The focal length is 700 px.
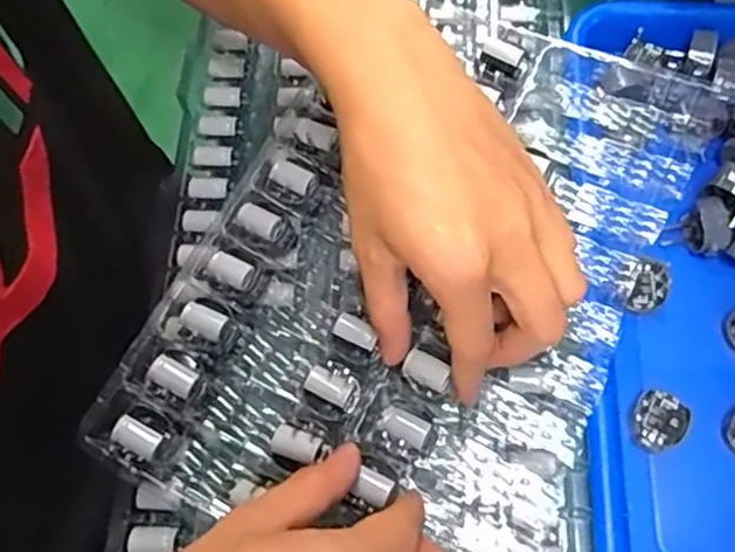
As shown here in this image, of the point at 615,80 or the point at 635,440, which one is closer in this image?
the point at 635,440

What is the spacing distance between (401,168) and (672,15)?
0.787ft

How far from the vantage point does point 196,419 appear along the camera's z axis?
33.6 cm

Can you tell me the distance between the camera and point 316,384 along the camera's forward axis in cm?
31.9

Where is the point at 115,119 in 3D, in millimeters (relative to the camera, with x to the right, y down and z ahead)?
(-135, -84, 375)

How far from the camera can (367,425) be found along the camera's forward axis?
315mm

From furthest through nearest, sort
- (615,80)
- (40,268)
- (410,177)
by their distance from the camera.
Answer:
(615,80)
(40,268)
(410,177)

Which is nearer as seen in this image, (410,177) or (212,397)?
(410,177)

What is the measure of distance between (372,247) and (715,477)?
0.657 ft

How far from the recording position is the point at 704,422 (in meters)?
0.336

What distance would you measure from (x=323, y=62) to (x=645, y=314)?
0.668ft

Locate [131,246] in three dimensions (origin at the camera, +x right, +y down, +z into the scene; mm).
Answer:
(-128, -17, 385)

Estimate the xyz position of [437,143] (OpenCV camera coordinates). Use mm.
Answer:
(26, -50, 258)

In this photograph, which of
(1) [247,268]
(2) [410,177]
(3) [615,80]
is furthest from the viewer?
(3) [615,80]

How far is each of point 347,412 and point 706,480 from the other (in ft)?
0.566

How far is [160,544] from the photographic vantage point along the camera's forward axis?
1.067ft

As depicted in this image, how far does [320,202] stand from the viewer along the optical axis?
365mm

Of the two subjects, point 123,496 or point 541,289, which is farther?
point 123,496

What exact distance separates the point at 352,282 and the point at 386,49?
13.3cm

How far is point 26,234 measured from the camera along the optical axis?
0.985 ft

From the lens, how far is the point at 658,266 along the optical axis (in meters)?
0.351

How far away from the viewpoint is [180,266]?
0.369m

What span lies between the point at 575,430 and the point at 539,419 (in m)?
0.017
